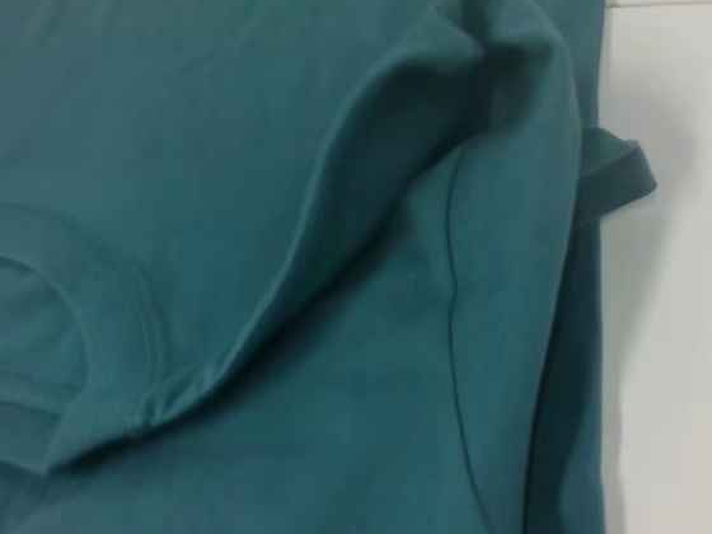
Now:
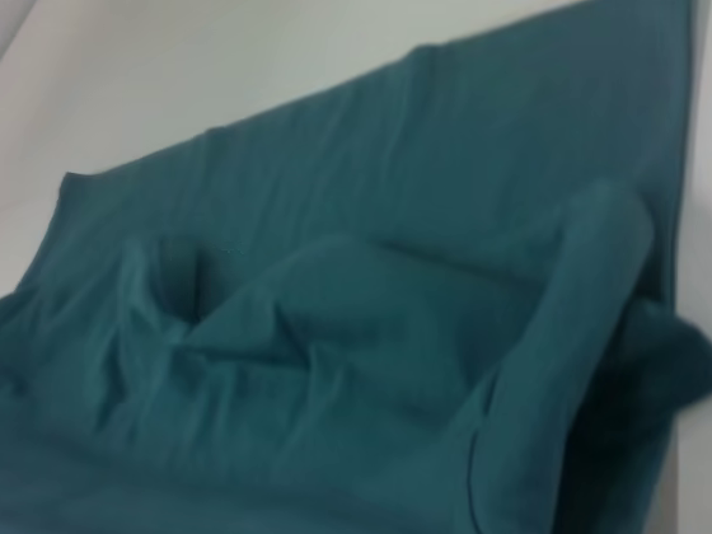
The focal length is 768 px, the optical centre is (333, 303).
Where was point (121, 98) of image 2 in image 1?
out of view
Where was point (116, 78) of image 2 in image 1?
out of view
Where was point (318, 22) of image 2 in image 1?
out of view
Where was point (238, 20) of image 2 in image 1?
out of view
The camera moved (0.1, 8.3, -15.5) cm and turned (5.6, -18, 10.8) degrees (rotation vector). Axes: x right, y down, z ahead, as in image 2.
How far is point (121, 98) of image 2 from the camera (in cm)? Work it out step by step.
Match in image 1: out of view, so can't triangulate
Depth by eye ≈ 77.0 cm
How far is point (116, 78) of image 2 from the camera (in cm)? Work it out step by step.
Match in image 1: out of view, so can't triangulate
Depth by eye ≈ 81.0 cm
